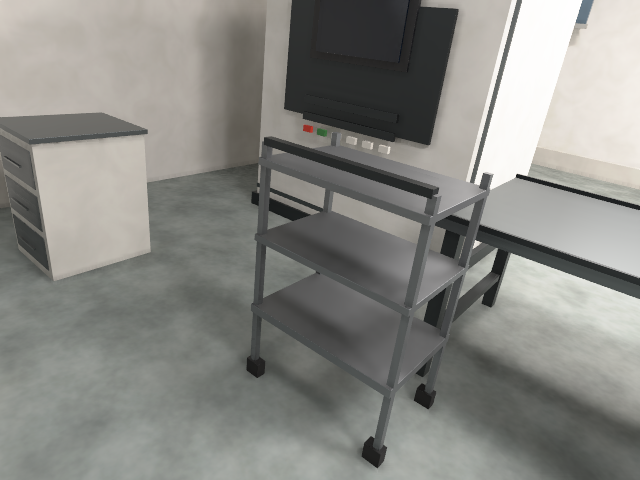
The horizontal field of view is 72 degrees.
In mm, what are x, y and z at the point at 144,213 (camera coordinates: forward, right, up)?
(3040, -1203, 182)

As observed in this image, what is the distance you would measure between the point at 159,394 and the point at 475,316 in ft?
6.406

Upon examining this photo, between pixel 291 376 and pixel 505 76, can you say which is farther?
pixel 505 76

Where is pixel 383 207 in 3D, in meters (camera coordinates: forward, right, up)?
(1.423, 0.204, 0.104)

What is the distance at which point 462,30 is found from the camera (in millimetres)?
2676

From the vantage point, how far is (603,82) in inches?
263.26

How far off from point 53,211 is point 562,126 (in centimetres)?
734.7

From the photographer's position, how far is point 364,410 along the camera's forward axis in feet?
6.692

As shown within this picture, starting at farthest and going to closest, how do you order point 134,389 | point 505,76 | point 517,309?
point 517,309 → point 505,76 → point 134,389

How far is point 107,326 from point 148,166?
2475mm

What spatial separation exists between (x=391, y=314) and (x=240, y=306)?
1031 mm

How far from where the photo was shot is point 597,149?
695.6cm

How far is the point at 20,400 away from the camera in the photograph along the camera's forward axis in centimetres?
188.2

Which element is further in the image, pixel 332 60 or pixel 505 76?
pixel 332 60

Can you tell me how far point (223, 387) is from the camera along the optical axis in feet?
6.807

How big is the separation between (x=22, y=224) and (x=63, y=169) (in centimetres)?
57.7

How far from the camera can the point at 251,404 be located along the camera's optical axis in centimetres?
199.9

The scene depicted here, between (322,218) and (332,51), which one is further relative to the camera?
(332,51)

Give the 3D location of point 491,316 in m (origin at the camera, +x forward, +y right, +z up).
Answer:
(2.898, 1.120, -0.500)

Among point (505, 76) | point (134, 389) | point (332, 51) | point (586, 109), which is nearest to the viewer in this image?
point (134, 389)

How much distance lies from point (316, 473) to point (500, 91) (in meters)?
2.445

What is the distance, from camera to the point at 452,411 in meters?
2.094

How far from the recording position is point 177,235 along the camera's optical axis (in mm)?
3484
